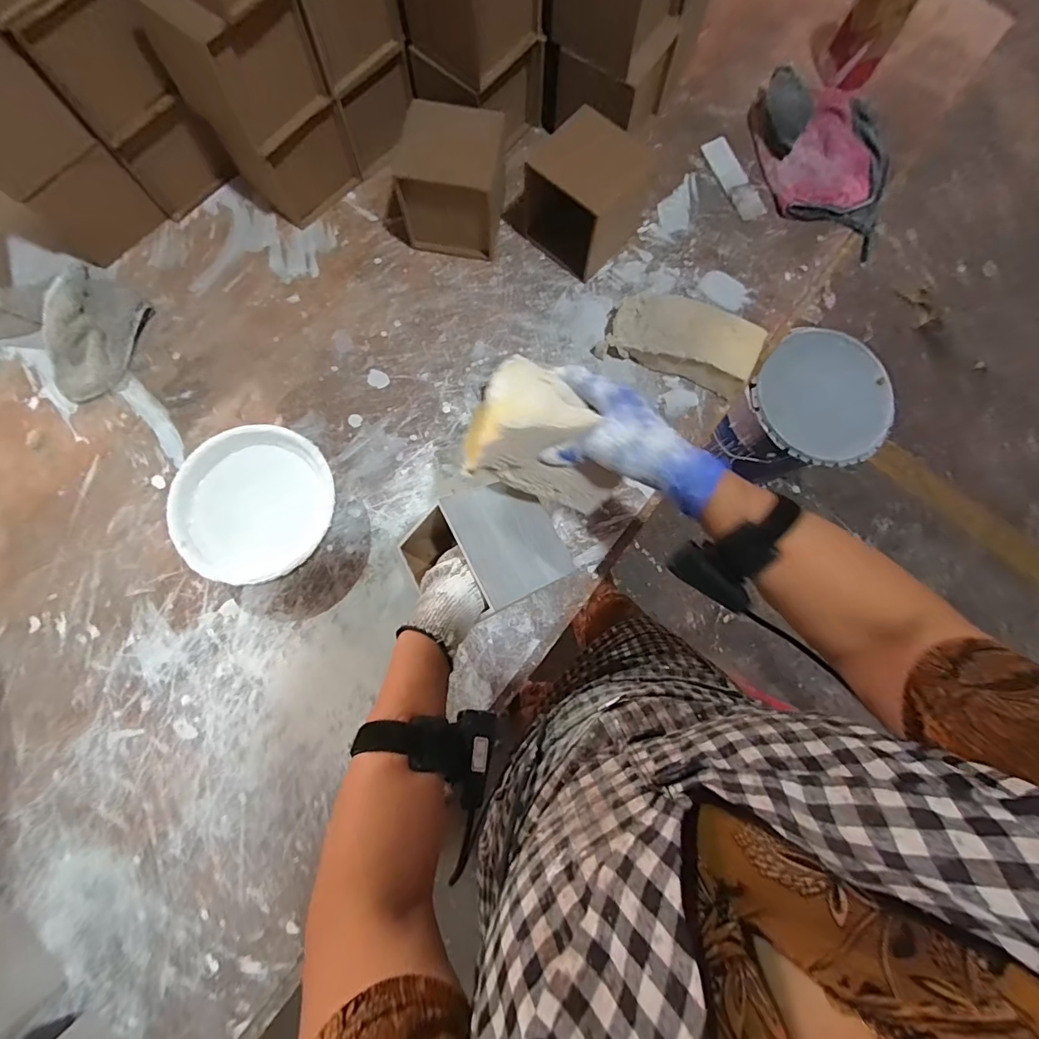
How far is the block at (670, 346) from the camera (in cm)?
58.3
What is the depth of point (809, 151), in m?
0.618
